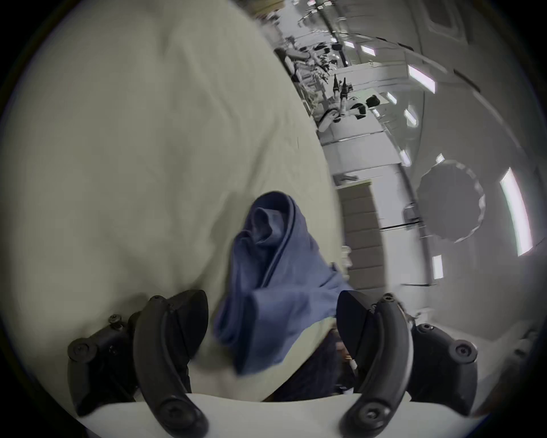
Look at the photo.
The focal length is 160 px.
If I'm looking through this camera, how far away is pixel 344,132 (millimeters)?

3281

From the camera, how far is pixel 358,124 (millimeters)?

3175

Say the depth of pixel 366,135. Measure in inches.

116.2

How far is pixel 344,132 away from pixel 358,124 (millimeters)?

442

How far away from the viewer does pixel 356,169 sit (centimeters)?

273.6

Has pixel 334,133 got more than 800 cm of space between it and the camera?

no

